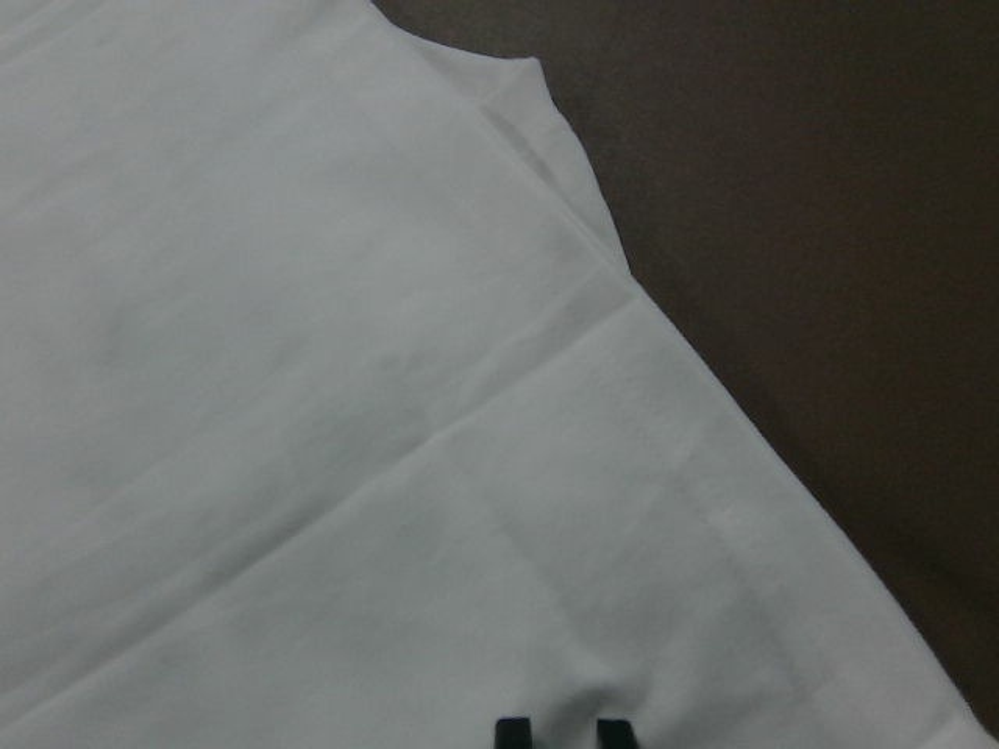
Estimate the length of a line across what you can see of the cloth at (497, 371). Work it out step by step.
Actual span ≈ 18.0 cm
Edges: (497, 61), (497, 717)
Apparent span = 717 − 61 = 656 px
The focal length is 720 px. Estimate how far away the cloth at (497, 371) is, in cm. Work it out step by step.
Depth = focal length × actual span ÷ apparent span = 720 × 18.0 ÷ 656 = 19.8 cm
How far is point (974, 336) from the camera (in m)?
0.163
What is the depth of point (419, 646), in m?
0.174
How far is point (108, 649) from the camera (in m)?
0.192
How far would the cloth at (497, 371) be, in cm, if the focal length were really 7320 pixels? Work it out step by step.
Depth = focal length × actual span ÷ apparent span = 7320 × 18.0 ÷ 656 = 200.9 cm
